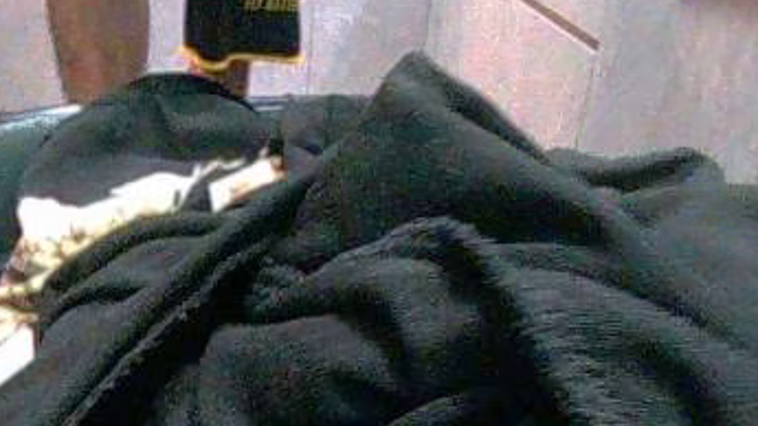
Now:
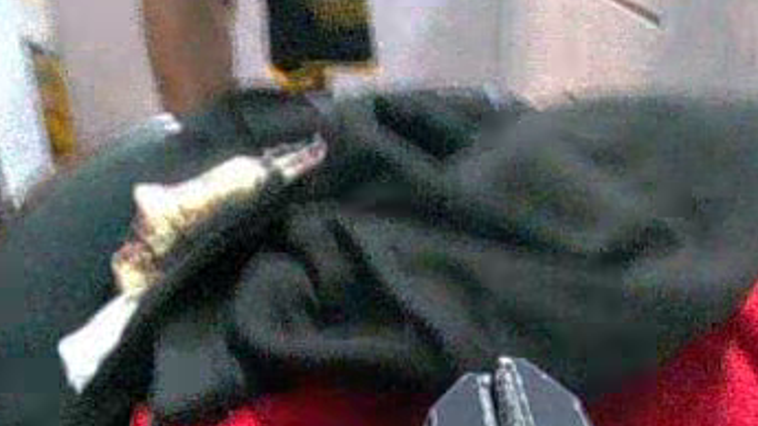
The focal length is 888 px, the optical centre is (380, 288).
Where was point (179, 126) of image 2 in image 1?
[77, 109]
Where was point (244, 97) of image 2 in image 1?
[161, 82]
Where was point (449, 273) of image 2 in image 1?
out of view
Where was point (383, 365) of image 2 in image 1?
out of view
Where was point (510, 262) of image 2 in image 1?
out of view
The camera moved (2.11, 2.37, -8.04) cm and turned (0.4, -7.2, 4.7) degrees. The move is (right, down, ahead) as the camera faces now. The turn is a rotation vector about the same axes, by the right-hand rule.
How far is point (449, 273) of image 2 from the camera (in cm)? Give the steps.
Same point in image 1: out of view, so can't triangulate
Depth by eye ≈ 18.2 cm
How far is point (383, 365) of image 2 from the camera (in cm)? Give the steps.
Same point in image 1: out of view, so can't triangulate
Depth by eye ≈ 18.0 cm
